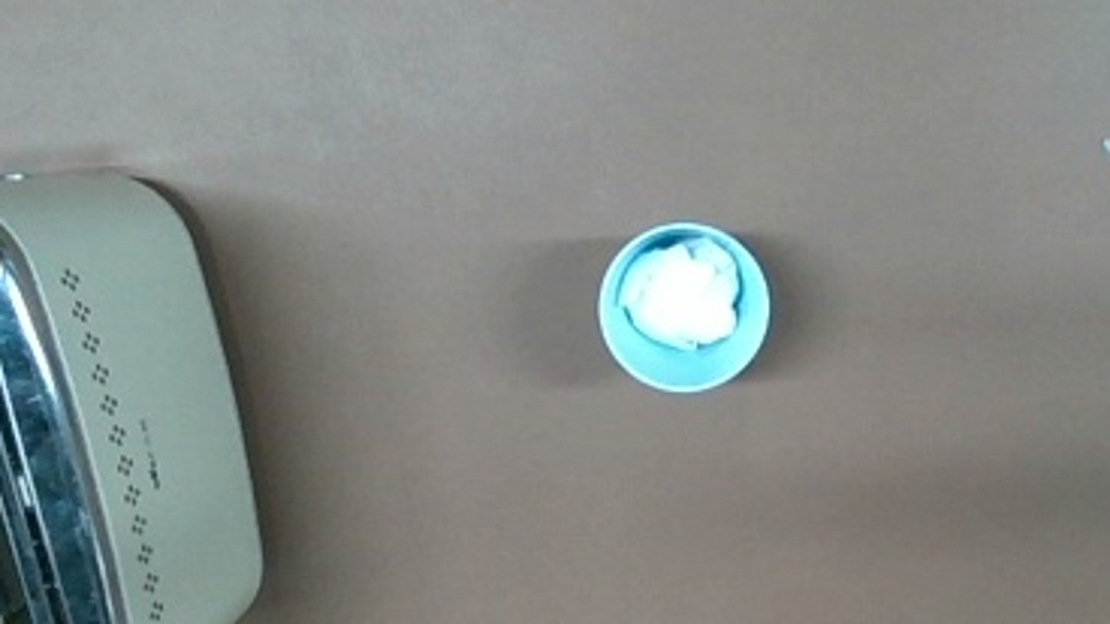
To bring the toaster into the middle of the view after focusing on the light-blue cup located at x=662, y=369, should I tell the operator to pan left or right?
left

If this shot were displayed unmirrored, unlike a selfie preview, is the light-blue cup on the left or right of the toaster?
right

